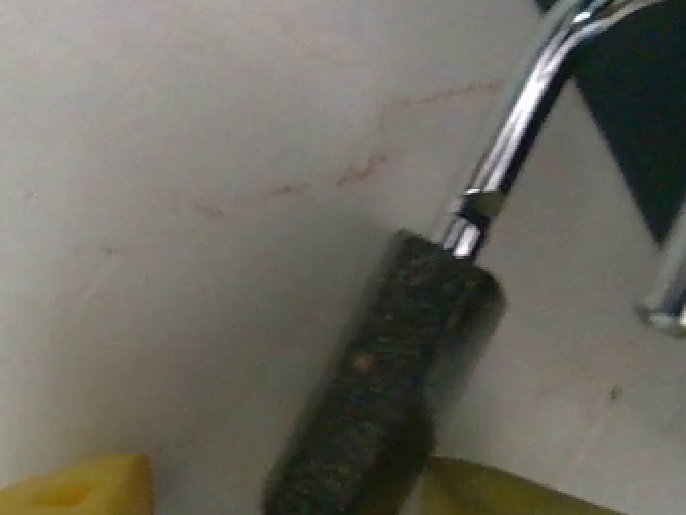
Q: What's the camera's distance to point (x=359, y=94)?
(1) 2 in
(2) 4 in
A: 2
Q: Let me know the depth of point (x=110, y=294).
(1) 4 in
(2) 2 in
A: 1
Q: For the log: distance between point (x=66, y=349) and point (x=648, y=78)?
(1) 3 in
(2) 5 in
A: 1
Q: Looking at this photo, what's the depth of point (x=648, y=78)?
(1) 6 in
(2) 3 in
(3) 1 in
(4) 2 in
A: 2
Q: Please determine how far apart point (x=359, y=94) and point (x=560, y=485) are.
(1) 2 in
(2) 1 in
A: 1
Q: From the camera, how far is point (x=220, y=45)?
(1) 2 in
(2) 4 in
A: 2
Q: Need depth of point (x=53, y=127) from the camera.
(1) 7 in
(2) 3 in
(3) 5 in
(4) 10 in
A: 2
